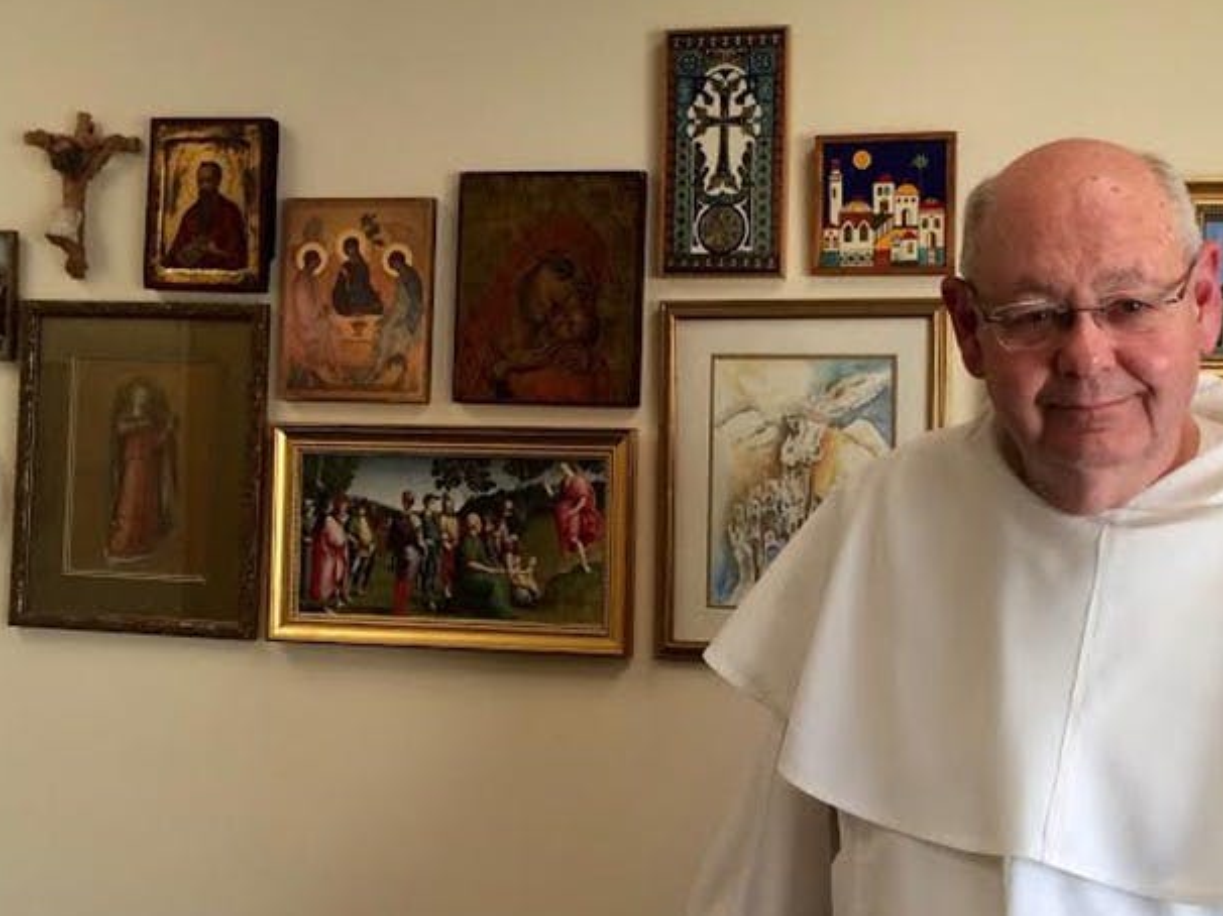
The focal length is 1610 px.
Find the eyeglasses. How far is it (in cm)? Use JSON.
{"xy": [1062, 317], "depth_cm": 102.1}
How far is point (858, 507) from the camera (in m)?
1.210
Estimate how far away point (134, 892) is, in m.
1.632
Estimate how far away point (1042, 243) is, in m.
1.014
